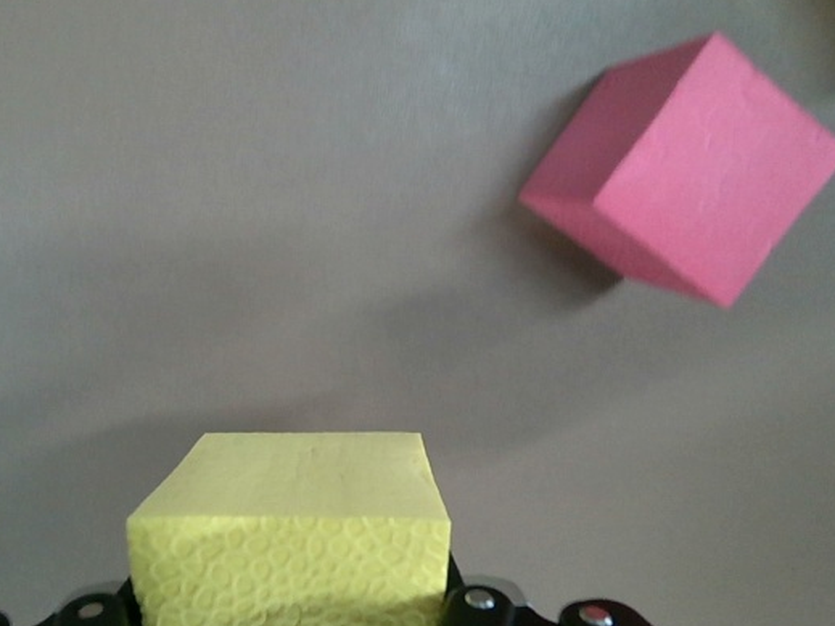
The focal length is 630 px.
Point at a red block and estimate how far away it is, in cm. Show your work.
Location: (687, 168)
Endpoints: (607, 266), (759, 72)
Size in the image = √((759 - 607)² + (266 - 72)²) = 246 px
Physical size ≈ 7.8 cm
Distance from the camera = focal length · physical size / size in the image = 630 · 7.8 / 246 = 20.0 cm
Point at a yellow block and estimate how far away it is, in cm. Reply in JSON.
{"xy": [293, 562], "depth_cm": 11.3}
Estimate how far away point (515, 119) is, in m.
0.234
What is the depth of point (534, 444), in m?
0.262
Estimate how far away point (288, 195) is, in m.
0.230
